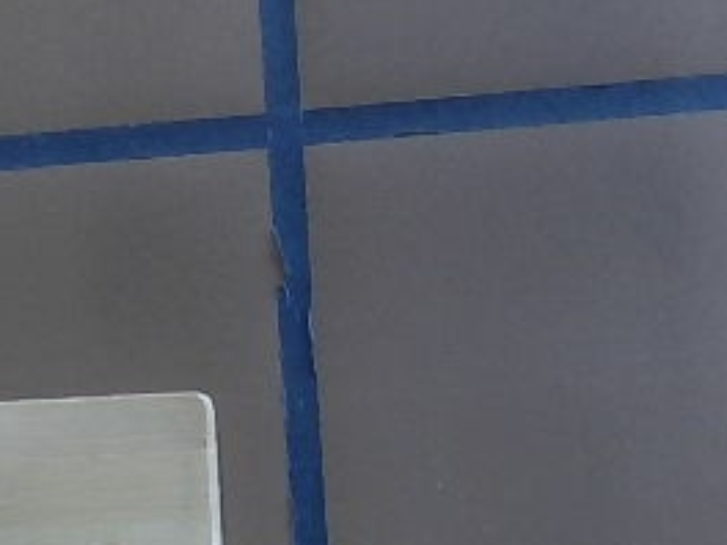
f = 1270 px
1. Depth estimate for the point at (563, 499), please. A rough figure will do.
359 millimeters
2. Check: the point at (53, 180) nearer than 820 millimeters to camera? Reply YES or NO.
YES
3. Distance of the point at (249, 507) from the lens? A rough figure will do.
359 millimeters
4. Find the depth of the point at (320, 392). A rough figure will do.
364 millimeters
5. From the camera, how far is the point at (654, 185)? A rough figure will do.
370 millimeters
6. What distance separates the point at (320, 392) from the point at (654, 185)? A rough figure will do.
111 millimeters
